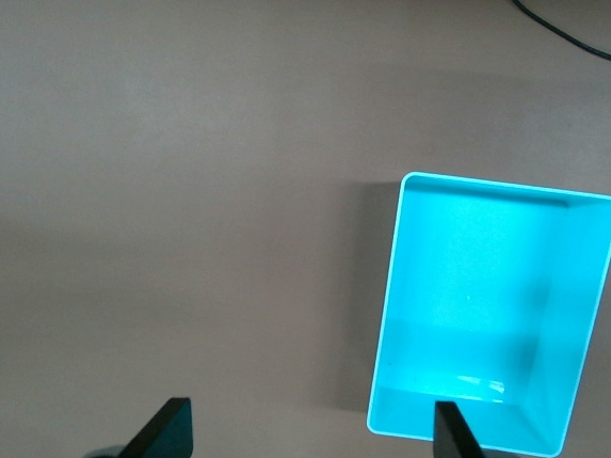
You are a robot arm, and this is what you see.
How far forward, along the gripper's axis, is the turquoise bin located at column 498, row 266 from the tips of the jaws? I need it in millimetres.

372 mm.

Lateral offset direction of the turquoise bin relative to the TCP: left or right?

Right.

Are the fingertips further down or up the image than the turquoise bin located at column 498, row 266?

Down.

